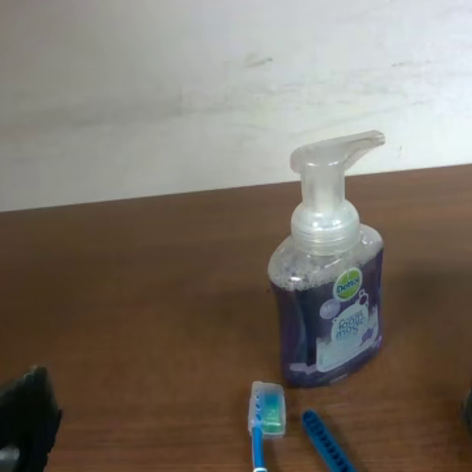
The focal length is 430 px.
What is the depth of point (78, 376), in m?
0.343
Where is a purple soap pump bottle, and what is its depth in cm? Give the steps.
Position in the image: (325, 261)
Endpoints: (272, 258), (380, 259)
Span in pixels = √((380 − 272)² + (259 − 258)²) = 108 px
Physical span ≈ 6.9 cm
Depth = focal length × physical span ÷ span in pixels = 430 × 6.9 ÷ 108 = 27.5 cm
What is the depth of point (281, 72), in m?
0.556
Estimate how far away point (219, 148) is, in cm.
61.4
